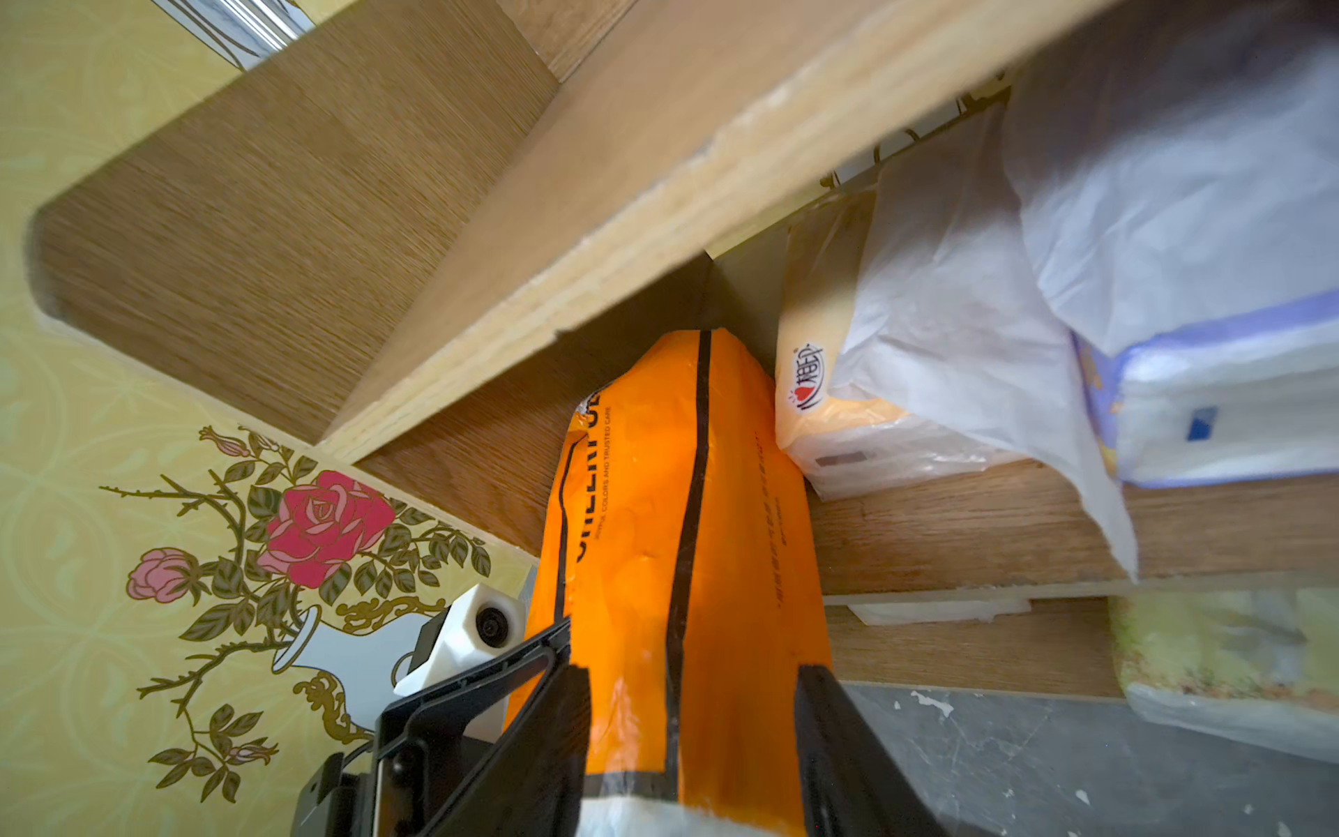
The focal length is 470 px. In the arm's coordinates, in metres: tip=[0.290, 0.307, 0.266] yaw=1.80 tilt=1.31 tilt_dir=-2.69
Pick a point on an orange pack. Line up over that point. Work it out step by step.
Orange pack: at (676, 568)
Spot straight below the gripper: (737, 711)
Error right in the picture ≈ -0.007 m
Error up in the picture ≈ 0.029 m
Picture right, in the arm's axes = (cos(yaw), sin(yaw)) = (cos(1.80), sin(1.80)) = (-0.227, 0.974)
Picture up, in the arm's axes = (-sin(yaw), cos(yaw)) = (-0.974, -0.227)
Move = error right · picture right + error up · picture up = -0.007 · (-0.227, 0.974) + 0.029 · (-0.974, -0.227) = (-0.027, -0.013) m
New position = tip + move = (0.290, 0.307) + (-0.027, -0.013) = (0.263, 0.294) m
Distance to move = √((-0.027)² + (-0.013)²) = 0.030 m
Lined up before moving (within 0.02 m)? 0.030 ≥ 0.02, so no
